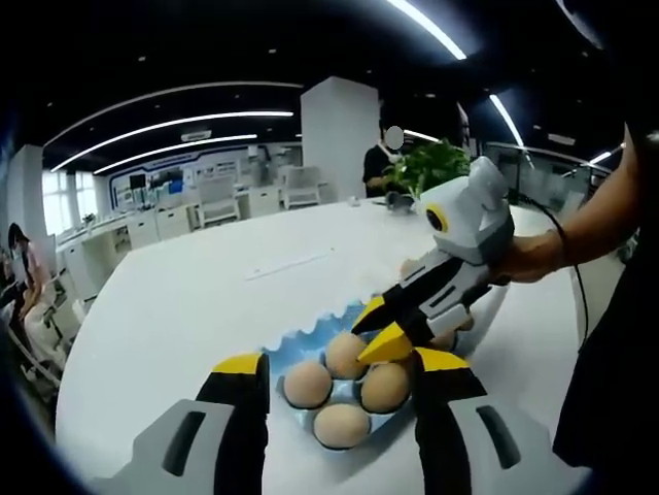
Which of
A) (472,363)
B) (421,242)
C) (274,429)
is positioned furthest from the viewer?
(421,242)

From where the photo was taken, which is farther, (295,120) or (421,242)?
(295,120)

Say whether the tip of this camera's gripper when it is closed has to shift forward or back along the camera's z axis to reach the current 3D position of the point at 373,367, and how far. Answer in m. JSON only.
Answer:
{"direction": "forward", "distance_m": 0.055}

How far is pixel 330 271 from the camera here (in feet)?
1.473

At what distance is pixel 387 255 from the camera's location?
51.7cm

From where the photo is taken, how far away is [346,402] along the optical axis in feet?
0.494

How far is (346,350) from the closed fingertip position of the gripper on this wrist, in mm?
74

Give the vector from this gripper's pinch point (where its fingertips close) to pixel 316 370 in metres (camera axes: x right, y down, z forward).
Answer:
(-0.014, 0.052, 0.044)

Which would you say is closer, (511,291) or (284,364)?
(284,364)

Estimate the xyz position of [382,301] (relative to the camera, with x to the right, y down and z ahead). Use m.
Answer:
(0.047, 0.050, 0.214)

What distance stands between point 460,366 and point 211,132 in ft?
22.047

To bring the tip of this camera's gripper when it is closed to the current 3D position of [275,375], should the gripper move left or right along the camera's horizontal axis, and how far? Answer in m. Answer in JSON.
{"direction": "left", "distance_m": 0.055}

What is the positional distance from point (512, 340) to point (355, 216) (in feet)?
2.596

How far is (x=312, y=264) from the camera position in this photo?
487mm

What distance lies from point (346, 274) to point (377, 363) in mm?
266

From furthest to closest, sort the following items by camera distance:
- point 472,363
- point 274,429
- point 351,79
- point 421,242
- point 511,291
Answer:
1. point 351,79
2. point 421,242
3. point 511,291
4. point 472,363
5. point 274,429

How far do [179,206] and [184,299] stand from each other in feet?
7.540

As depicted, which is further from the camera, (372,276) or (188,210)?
(188,210)

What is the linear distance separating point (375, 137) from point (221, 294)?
142.26 inches

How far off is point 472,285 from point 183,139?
261.88 inches

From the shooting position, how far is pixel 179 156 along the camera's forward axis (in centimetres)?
472.9

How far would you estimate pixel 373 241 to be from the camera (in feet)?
1.995

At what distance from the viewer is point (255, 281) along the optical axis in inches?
16.52

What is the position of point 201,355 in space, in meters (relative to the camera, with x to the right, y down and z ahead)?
(-0.178, 0.137, 0.226)

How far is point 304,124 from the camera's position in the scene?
11.440ft

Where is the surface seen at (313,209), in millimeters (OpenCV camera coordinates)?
(-118, -217, 1125)

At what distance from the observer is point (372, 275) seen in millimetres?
422
